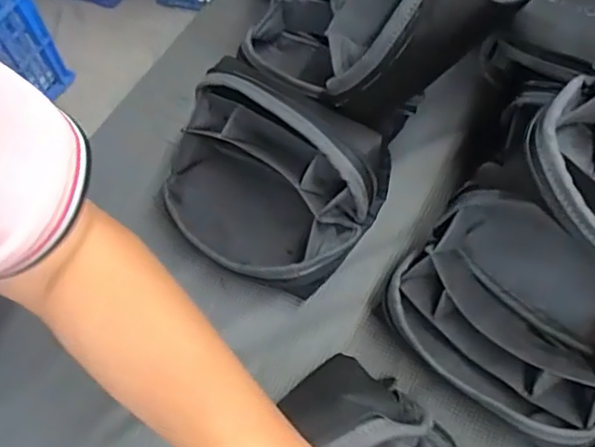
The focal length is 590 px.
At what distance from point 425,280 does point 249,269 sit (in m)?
0.133

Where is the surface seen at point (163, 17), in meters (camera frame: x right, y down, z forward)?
(-0.498, -0.764, 2.201)

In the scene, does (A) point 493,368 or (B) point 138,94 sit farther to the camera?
(B) point 138,94

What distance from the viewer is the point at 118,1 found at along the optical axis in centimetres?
222.6

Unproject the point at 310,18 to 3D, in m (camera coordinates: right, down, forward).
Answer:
(0.012, -0.195, 0.565)

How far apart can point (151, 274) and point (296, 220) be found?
206 millimetres

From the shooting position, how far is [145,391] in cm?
29.2

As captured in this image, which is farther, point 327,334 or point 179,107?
point 179,107

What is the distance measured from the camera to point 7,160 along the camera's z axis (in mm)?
252

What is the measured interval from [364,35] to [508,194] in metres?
0.183

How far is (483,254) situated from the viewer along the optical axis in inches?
17.76

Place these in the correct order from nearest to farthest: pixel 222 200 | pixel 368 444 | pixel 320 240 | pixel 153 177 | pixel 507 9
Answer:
pixel 368 444 → pixel 507 9 → pixel 320 240 → pixel 222 200 → pixel 153 177

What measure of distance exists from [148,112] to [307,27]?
0.601ft

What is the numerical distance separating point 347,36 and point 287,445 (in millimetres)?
332

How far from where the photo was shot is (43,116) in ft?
0.929

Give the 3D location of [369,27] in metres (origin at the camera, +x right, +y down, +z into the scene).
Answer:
(0.058, -0.157, 0.474)

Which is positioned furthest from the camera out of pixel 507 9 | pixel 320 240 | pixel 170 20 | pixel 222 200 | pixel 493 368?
pixel 170 20

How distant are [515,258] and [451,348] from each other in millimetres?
83

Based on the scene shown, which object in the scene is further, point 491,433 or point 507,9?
point 491,433

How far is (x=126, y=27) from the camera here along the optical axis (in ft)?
7.486

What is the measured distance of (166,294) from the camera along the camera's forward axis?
0.316 metres

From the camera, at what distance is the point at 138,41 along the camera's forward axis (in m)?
2.292

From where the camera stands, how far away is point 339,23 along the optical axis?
0.481 m
